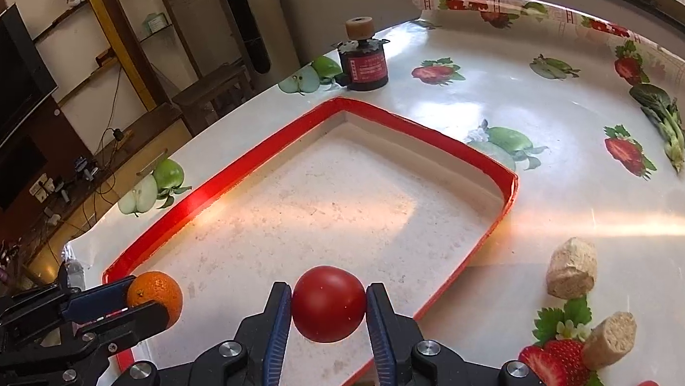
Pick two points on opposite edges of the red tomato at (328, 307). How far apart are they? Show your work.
Physical size: about 3.1 cm
Endpoints: (328, 266), (328, 343)
Size in pixels = 343 - 266 = 77 px
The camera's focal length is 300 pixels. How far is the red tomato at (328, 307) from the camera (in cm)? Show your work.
Distance from the camera = focal length * physical size / size in pixels = 300 * 3.1 / 77 = 12.1 cm
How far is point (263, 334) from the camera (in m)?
0.087
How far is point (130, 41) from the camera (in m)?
1.355
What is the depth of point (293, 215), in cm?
24.9
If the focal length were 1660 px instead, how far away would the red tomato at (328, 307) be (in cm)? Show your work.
Distance from the camera = focal length * physical size / size in pixels = 1660 * 3.1 / 77 = 66.8 cm
